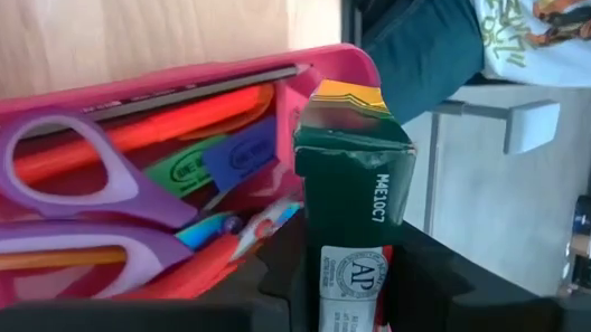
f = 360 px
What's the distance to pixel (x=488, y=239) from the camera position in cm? Pixel (x=488, y=239) sits about 271.9 cm away.
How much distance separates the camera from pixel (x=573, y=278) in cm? It's about 466.3 cm away.
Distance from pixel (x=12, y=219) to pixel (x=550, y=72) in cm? Around 76.1 cm, point to point.
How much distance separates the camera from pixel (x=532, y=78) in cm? Roughly 64.9 cm.
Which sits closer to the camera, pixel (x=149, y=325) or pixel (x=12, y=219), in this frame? Going with pixel (x=149, y=325).
